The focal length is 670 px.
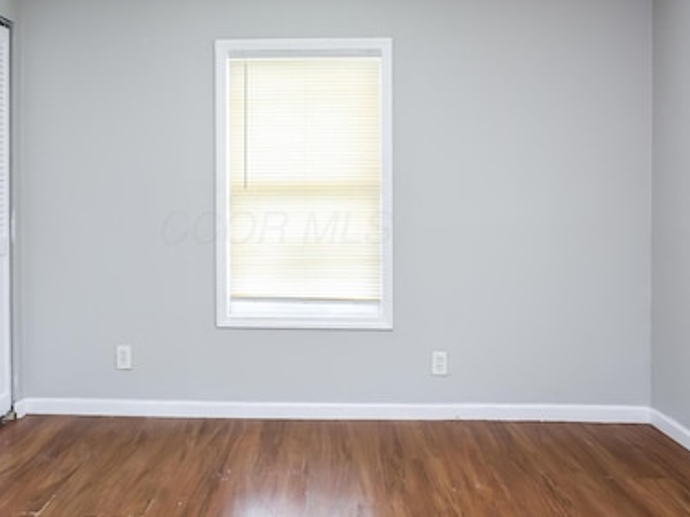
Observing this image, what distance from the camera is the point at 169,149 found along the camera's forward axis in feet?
12.2

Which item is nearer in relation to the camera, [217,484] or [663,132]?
[217,484]

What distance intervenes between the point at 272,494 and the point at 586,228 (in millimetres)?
2256

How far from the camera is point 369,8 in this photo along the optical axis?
3.70 m

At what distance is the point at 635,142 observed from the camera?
152 inches

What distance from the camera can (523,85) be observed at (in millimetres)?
3802

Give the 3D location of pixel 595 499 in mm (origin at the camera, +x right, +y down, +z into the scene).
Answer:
(1035, 1004, 2969)

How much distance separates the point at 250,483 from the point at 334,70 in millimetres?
2263

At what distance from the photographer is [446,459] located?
3.34 meters

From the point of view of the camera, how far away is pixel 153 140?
12.2 ft

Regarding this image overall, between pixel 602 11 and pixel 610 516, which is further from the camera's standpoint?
pixel 602 11

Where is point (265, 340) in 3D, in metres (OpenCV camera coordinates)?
(-0.46, 0.47, 3.83)

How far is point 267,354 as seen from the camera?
3.84 metres

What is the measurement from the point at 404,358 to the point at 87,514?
190cm

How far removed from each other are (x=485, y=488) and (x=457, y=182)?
163 cm

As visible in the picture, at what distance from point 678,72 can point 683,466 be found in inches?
76.8

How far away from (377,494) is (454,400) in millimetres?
1112

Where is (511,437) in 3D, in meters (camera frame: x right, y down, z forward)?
(0.86, 0.94, 3.67)

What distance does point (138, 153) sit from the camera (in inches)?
146

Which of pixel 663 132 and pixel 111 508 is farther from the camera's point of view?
pixel 663 132

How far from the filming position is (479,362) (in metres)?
3.90
